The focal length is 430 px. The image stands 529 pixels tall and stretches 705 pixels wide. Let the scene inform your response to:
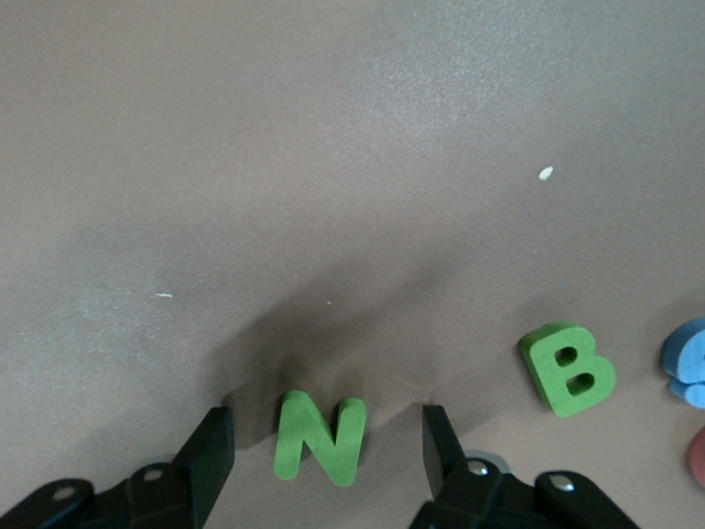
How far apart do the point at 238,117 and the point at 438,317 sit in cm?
9.3

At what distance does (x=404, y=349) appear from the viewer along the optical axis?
0.149 metres

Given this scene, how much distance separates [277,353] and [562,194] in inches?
4.35

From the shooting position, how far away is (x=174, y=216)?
139mm

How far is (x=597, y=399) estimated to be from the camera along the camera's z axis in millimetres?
147

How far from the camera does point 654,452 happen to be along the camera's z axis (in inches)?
6.28

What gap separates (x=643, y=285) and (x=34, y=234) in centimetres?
20.7

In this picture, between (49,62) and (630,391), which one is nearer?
(49,62)

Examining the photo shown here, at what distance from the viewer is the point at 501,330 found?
14.9 cm

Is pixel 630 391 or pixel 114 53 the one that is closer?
pixel 114 53

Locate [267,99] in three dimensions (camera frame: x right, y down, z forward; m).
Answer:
(-0.028, -0.052, 0.133)

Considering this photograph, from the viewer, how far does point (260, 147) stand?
0.445 feet

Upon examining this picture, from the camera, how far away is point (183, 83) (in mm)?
132

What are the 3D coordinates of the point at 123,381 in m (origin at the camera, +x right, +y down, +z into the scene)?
(-0.081, 0.041, 0.149)

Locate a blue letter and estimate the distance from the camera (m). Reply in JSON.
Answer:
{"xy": [689, 357], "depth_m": 0.145}

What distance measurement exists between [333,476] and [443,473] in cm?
4.8

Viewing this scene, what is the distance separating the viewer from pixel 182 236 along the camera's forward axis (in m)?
0.140
